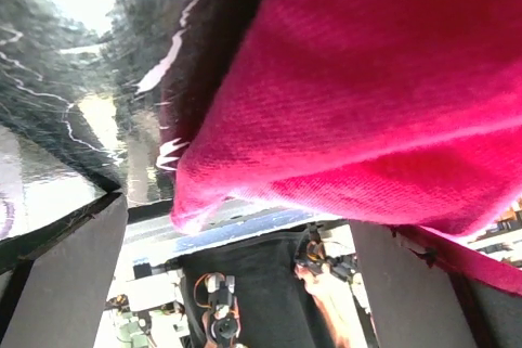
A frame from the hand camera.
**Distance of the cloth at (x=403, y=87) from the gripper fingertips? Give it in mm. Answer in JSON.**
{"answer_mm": 105}

